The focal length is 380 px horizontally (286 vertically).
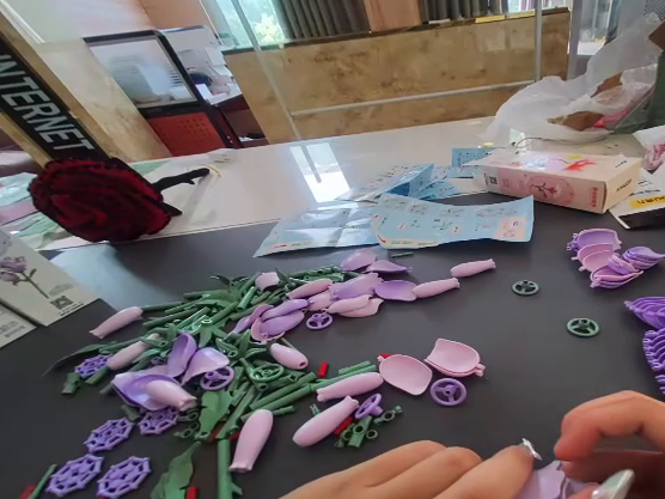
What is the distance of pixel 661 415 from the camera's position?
0.334 feet

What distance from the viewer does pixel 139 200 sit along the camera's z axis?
64.1 centimetres

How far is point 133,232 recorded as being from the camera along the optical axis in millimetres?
667

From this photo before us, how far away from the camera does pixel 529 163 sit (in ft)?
1.494

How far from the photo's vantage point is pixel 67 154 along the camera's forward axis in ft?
10.816

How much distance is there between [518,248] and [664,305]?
0.172 metres

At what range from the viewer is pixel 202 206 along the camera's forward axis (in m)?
0.916

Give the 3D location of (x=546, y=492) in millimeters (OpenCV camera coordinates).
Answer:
(74, 115, 108)

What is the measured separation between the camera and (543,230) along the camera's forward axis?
0.389 m

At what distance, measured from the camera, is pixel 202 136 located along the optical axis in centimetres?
370.4

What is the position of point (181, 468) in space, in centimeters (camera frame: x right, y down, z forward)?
(-8.8, 17.8, 25.0)

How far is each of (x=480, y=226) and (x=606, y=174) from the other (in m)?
0.160

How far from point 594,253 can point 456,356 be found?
7.65 inches

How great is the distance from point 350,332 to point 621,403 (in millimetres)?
239

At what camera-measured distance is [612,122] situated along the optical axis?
0.665 meters

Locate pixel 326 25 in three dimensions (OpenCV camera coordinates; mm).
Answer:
(10, -1671, 2408)
